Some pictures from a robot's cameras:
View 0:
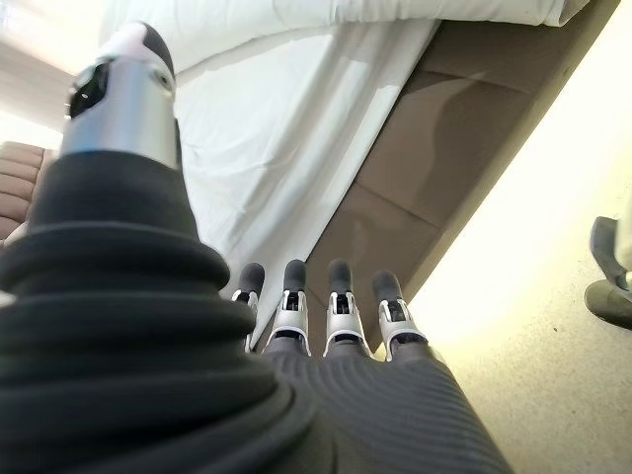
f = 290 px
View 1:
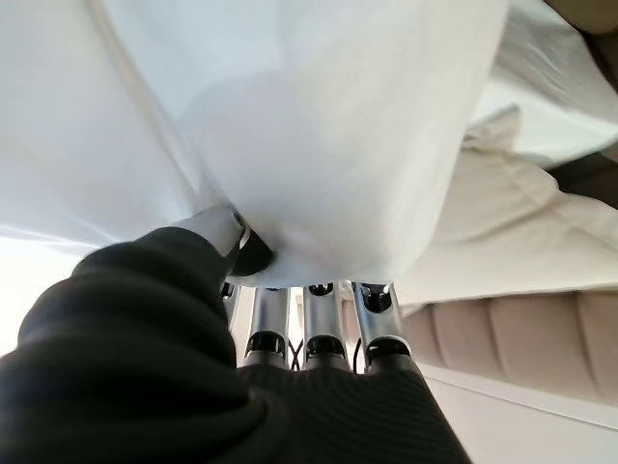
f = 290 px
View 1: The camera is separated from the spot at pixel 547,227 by 39.2 cm.
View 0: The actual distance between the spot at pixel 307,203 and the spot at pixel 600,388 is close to 52.2 cm.
